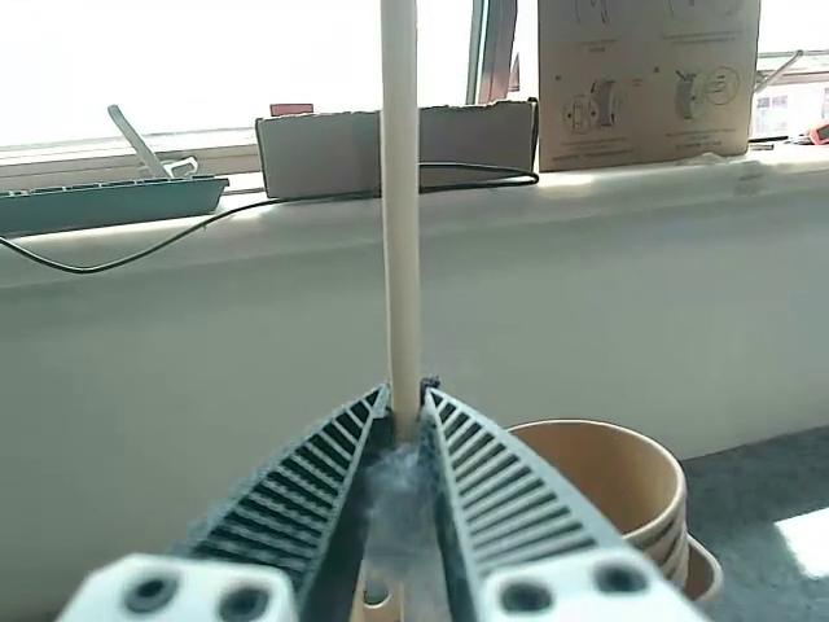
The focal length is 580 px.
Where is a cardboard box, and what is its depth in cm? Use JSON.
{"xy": [648, 77], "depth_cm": 49.5}
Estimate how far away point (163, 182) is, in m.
0.38
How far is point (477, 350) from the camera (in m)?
0.48
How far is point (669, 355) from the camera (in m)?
0.53
